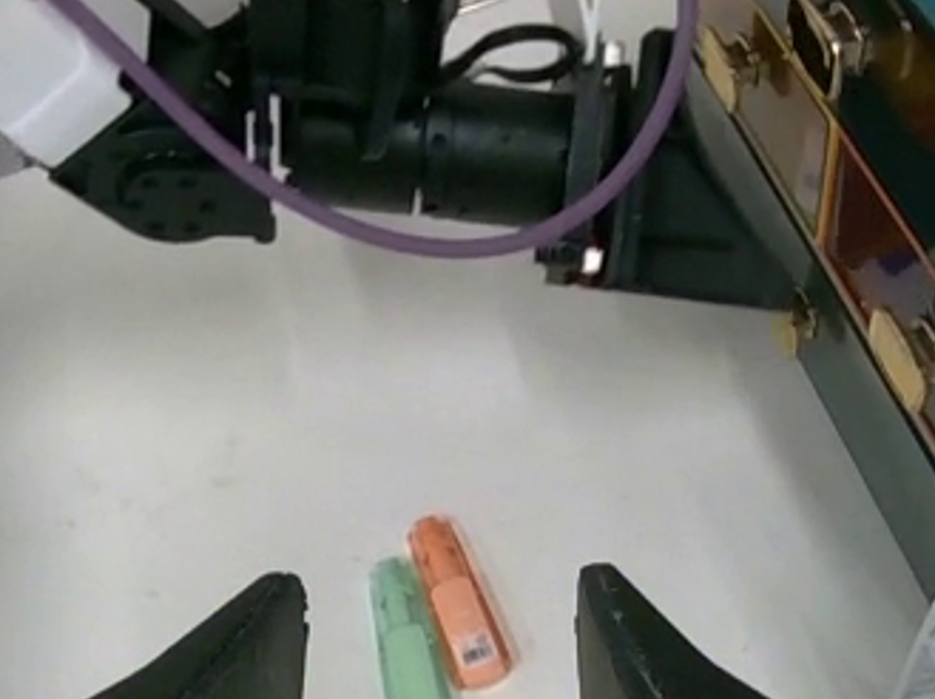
(1) For the slowest grab of the gold knob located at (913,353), should the gripper parked at the left or right edge of the picture be used?
(1) left
(2) right
Solution: (1)
(2) If the photo were rotated 180 degrees, which side would the gold knob end up on, right or left?
(1) right
(2) left
Solution: (2)
